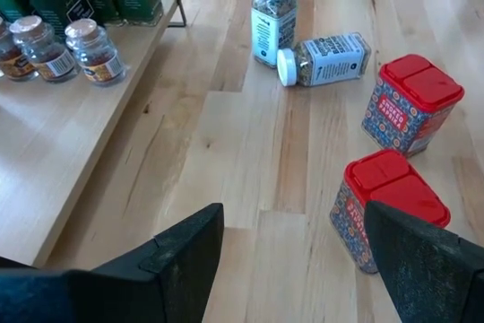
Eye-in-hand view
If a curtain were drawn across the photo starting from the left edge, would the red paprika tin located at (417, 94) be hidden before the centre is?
no

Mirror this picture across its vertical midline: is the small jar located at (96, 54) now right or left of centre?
right

